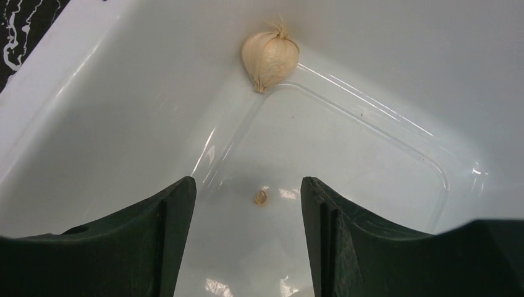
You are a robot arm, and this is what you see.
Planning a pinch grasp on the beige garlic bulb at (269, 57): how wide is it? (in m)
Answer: Approximately 0.048m.
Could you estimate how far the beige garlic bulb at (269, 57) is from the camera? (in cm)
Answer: Approximately 21.7cm.
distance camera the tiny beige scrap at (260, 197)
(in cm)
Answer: Approximately 23.6cm.
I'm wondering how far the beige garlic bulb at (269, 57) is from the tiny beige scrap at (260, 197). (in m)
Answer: Approximately 0.118m.
